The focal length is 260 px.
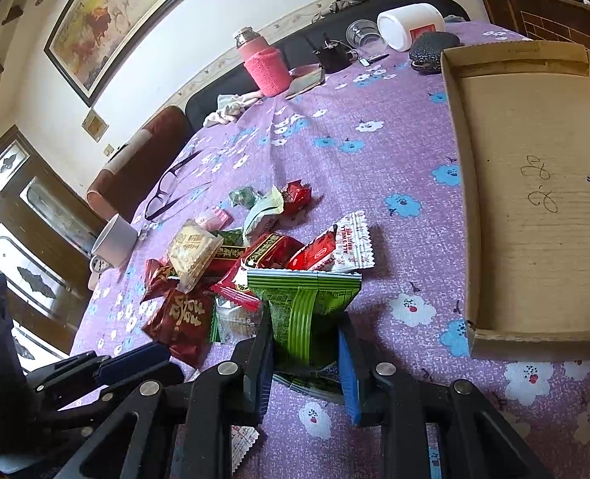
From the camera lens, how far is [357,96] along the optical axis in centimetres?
29.9

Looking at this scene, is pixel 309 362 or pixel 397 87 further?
pixel 397 87

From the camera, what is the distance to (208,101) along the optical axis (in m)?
1.49

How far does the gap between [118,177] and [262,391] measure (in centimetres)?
155.6

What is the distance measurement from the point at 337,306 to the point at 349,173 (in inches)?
5.09

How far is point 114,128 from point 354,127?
2537mm

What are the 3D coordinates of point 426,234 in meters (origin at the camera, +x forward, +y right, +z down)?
(0.135, 0.075, -0.003)

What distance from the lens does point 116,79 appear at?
146.7 cm

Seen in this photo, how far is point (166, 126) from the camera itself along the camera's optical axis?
1.52 meters

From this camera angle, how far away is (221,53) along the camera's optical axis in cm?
139.4

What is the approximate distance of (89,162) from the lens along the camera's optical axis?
7.028 ft

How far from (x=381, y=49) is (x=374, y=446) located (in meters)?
0.57

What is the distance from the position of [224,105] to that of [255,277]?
685 mm

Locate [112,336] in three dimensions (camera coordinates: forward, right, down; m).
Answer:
(0.268, -0.244, 0.125)

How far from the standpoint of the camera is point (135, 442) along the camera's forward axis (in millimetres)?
41

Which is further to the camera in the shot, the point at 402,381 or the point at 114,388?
the point at 114,388

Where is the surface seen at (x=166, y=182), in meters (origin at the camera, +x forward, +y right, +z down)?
(0.456, -0.250, -0.112)

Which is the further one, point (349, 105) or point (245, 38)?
point (245, 38)

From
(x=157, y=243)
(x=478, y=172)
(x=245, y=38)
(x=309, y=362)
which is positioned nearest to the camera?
(x=309, y=362)

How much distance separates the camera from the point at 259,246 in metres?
0.17

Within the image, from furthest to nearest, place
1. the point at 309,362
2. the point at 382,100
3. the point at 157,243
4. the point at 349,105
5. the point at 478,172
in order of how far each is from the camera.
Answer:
the point at 157,243, the point at 349,105, the point at 382,100, the point at 478,172, the point at 309,362

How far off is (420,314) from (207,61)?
6.433 feet

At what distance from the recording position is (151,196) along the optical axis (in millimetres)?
541
